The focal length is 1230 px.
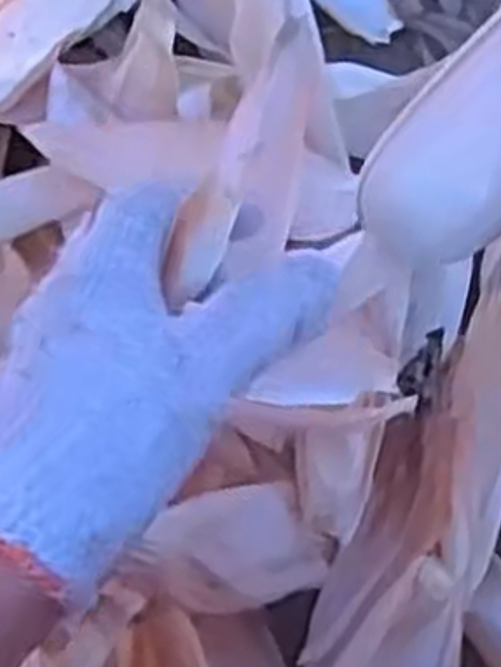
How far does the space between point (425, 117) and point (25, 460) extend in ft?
0.560

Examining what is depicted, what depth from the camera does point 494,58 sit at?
1.291ft

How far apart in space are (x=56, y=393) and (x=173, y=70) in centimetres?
43.0

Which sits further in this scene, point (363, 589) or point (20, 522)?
point (363, 589)

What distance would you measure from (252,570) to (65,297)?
304 mm

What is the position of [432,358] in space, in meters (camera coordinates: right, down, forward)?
(0.103, 0.014, 0.701)

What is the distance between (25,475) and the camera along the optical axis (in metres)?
0.361

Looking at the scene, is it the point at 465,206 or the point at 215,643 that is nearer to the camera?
the point at 465,206

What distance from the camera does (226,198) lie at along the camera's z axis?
1.294ft

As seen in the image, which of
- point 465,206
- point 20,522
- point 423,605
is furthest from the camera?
point 423,605

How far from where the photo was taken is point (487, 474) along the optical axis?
69.6 cm

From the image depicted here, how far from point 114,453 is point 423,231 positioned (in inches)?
5.17

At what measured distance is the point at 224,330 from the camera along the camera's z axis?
0.372 metres

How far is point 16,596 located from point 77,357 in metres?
0.069

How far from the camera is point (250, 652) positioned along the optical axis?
709 millimetres

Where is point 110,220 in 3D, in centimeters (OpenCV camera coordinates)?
(-4.6, -3.7, 40.3)

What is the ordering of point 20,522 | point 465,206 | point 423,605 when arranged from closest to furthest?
point 20,522
point 465,206
point 423,605

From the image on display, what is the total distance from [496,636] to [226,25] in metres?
0.394

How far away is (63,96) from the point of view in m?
0.757

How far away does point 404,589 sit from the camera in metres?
0.670

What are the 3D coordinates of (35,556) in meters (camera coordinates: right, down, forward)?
(-0.059, 0.060, 0.352)

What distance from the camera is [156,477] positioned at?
363mm
